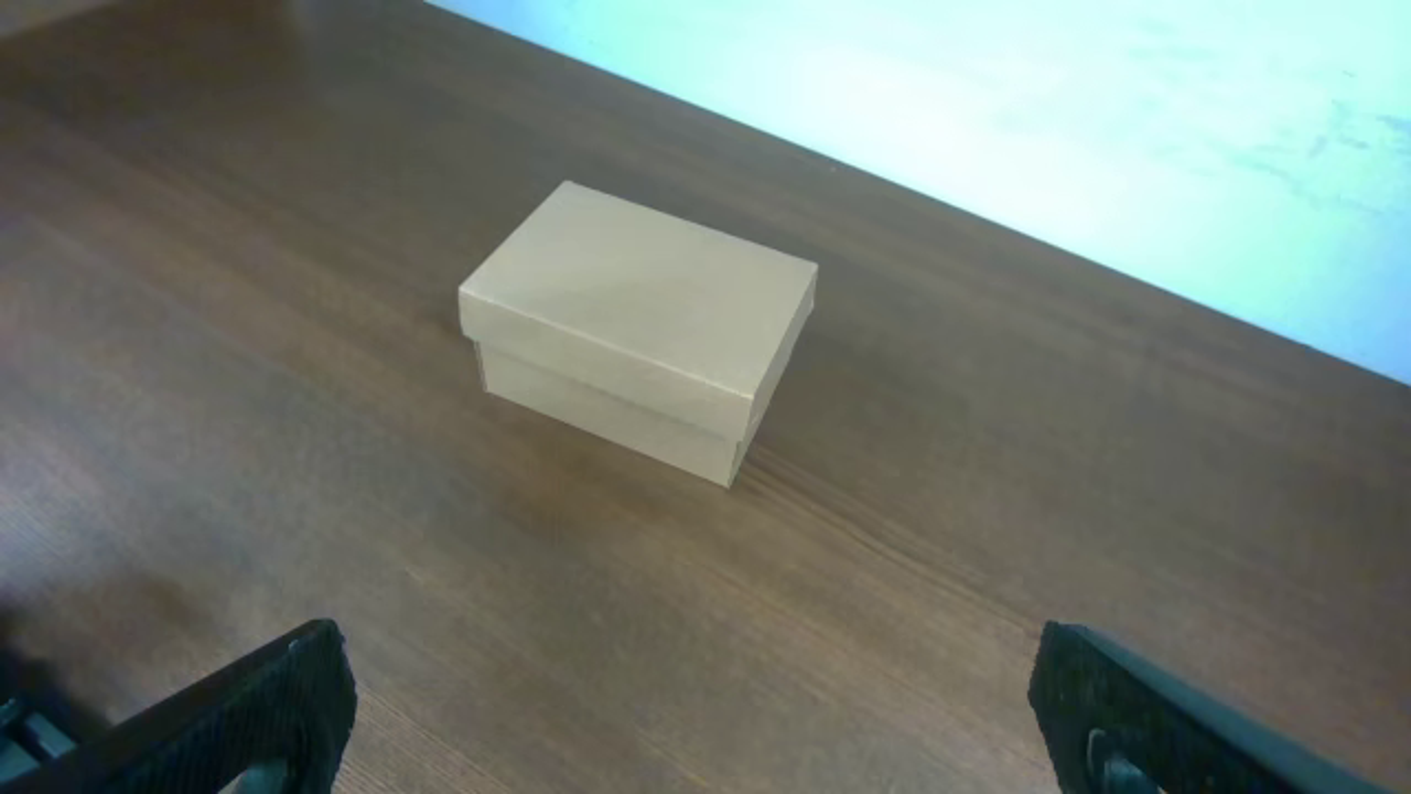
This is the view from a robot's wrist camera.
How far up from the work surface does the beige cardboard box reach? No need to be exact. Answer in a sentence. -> I'd say 104 mm.
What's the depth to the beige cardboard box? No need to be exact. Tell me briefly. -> 435 mm.
